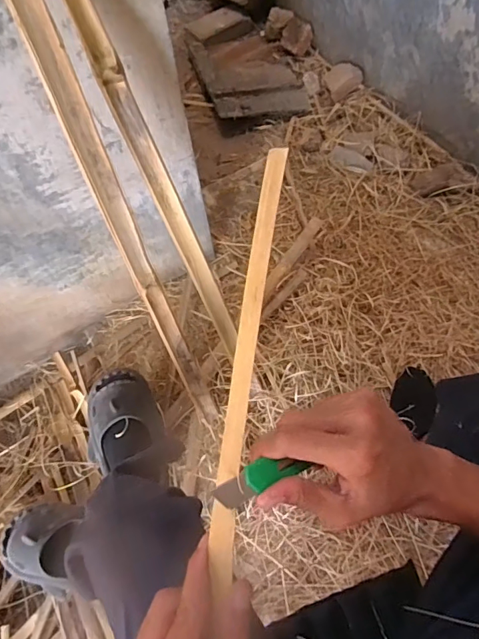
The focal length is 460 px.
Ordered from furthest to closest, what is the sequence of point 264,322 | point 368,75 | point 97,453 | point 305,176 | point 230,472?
point 368,75, point 305,176, point 264,322, point 97,453, point 230,472

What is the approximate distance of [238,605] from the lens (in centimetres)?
29.3

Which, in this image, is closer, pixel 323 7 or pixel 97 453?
pixel 97 453

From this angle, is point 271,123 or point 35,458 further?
point 271,123

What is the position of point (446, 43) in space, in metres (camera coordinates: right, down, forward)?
(0.482, -0.644, 1.067)

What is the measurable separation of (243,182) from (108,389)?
0.68 m

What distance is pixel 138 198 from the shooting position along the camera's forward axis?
85.7 cm

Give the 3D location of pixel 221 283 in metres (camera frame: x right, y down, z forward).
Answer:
(-0.044, -0.087, 1.102)

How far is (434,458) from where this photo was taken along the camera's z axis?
352mm

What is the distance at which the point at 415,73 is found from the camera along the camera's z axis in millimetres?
1185

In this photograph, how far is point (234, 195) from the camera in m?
1.24

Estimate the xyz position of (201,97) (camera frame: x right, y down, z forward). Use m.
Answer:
(-0.111, -0.658, 1.355)

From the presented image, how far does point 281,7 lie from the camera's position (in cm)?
148.6

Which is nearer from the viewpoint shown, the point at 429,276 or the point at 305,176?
the point at 429,276

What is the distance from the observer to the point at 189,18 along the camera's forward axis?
1.62 m

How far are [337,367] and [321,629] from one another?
0.47 metres

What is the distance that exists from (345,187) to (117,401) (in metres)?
0.78

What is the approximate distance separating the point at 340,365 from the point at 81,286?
0.57 meters

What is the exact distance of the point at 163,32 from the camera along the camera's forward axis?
0.63m

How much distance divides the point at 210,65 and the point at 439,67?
0.67 metres

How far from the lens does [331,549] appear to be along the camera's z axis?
0.84 m

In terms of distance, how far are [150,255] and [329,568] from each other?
71.1 centimetres

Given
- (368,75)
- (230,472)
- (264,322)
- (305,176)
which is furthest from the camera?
(368,75)
